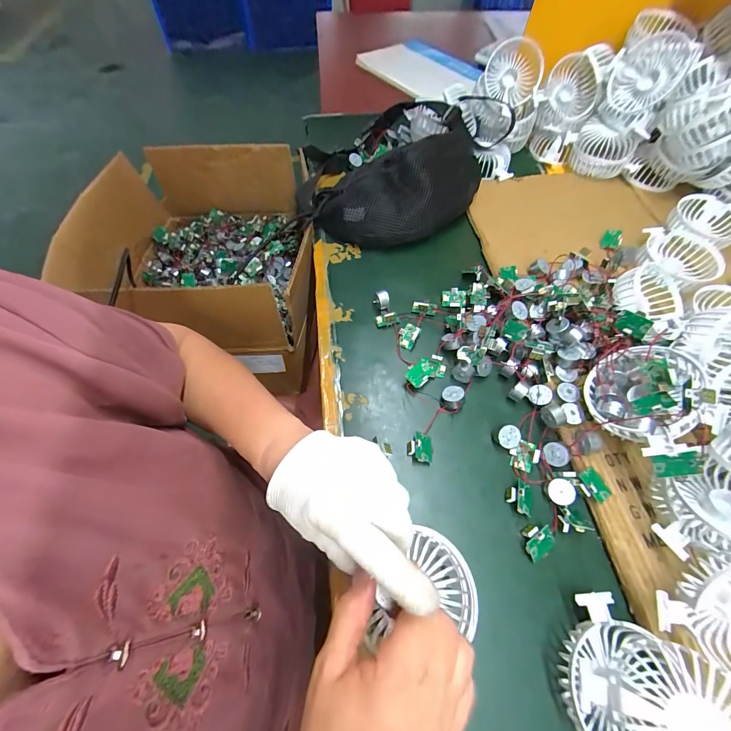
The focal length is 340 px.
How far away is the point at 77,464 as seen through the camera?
0.571ft

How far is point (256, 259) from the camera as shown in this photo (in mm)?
595

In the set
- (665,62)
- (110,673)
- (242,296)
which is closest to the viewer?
(110,673)

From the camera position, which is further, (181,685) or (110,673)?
(181,685)

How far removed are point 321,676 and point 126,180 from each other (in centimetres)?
81.2

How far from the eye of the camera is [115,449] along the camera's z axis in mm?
193

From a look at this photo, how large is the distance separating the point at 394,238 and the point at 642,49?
45.8cm

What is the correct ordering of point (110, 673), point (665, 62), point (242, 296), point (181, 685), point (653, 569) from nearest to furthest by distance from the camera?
point (110, 673) < point (181, 685) < point (653, 569) < point (242, 296) < point (665, 62)

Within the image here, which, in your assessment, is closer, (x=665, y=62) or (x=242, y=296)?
(x=242, y=296)

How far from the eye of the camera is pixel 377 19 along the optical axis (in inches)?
37.68

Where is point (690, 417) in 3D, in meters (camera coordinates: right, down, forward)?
(0.269, 0.043, 0.282)

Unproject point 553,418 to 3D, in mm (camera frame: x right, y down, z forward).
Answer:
(192, 53, 346)

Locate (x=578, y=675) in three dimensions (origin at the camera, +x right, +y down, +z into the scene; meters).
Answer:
(0.153, 0.223, 0.247)

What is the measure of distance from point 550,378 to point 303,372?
365mm

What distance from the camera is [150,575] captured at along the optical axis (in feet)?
0.618

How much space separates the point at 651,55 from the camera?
0.499m

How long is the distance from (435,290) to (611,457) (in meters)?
0.271

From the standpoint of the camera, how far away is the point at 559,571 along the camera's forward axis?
302mm

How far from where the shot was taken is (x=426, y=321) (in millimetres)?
430

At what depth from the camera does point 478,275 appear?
0.463m

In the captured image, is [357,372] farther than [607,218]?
No

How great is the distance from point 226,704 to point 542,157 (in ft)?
2.686
